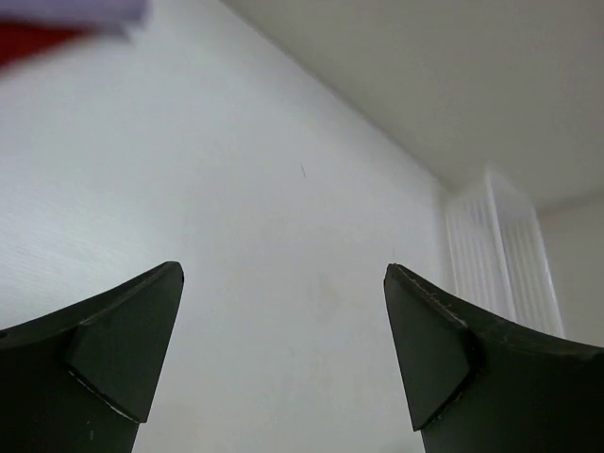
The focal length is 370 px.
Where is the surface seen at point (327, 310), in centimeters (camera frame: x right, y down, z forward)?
(3.8, 9.4, 43.8)

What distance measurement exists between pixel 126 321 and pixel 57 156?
0.789 feet

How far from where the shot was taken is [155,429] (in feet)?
0.922

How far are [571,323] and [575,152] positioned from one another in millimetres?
331

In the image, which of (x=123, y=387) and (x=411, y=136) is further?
(x=411, y=136)

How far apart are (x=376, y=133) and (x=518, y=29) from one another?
23.3 centimetres

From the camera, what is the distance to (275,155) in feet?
1.465

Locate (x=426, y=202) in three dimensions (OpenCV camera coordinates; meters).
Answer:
(0.241, -0.051, 0.680)

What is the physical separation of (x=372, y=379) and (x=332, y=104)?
0.390 meters

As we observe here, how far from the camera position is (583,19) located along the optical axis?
0.458 metres

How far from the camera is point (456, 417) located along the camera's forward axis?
84 mm

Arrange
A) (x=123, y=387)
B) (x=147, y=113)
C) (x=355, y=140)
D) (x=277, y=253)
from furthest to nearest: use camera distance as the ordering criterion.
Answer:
(x=355, y=140) → (x=277, y=253) → (x=147, y=113) → (x=123, y=387)

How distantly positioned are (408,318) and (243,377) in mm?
262

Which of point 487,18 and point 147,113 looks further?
point 487,18

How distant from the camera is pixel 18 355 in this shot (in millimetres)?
64

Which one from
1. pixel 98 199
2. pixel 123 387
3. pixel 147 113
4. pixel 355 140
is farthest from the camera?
pixel 355 140

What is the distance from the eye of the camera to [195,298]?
33.1 centimetres

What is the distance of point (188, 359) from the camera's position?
31.2 cm

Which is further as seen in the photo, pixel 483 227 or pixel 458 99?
pixel 483 227

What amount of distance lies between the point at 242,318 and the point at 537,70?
0.535 meters

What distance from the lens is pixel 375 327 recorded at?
1.613ft

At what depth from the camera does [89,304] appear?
0.323 feet

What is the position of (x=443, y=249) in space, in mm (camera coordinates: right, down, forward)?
(273, 36, 680)
